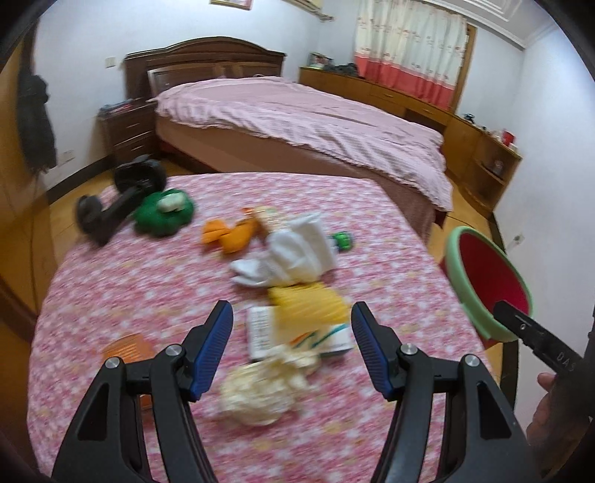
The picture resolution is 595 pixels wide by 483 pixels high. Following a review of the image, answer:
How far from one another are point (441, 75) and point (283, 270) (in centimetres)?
355.4

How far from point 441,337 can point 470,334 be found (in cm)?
5.6

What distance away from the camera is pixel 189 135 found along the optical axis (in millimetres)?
1191

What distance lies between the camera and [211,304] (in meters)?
0.215

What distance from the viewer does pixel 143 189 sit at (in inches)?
11.14

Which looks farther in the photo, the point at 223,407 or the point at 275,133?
the point at 275,133

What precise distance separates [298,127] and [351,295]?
2.973ft

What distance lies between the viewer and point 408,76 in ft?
7.409

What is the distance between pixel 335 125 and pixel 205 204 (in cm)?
95.2

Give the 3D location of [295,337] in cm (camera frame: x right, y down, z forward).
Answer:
(0.1, 7.7, 18.3)

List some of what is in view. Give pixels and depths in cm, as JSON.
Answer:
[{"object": "teal-and-white packet", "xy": [330, 338], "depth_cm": 18.6}, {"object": "white folded cloth", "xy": [297, 253], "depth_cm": 22.3}, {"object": "pink floral table", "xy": [148, 297], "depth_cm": 20.5}, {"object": "green plush", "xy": [163, 213], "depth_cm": 26.6}, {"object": "pink-covered bed", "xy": [297, 119], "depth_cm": 99.6}, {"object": "orange plush", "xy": [231, 233], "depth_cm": 25.5}]

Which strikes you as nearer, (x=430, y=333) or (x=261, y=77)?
(x=430, y=333)

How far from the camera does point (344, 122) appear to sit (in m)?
1.107

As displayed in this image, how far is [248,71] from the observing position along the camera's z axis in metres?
1.996

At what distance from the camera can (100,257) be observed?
225 mm

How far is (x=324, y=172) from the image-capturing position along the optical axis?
873 mm

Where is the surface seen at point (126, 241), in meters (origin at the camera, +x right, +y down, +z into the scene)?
(-0.231, -0.006, 0.252)

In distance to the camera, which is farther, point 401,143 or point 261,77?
point 261,77
